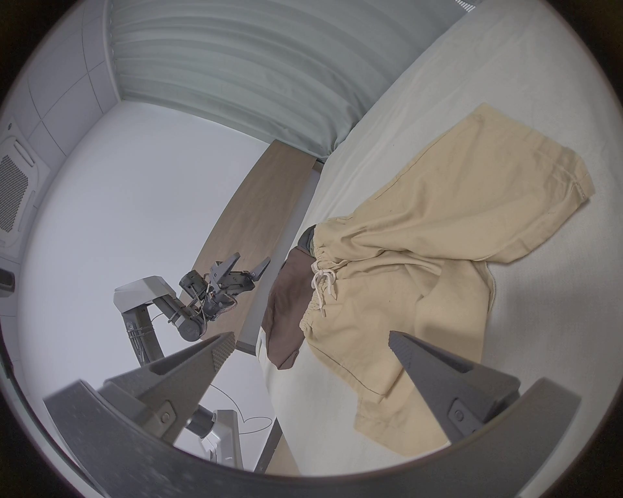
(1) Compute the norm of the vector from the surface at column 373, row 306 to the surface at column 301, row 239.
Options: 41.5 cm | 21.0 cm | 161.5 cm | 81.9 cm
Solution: 41.5 cm
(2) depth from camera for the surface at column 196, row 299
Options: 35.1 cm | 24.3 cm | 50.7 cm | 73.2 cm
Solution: 35.1 cm
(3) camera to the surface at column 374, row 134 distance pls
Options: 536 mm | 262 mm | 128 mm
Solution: 536 mm
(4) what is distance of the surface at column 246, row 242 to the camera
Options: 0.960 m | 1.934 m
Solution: 0.960 m
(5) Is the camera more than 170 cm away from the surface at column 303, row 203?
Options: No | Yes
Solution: No
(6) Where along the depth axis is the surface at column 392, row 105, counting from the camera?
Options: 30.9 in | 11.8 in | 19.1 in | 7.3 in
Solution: 19.1 in
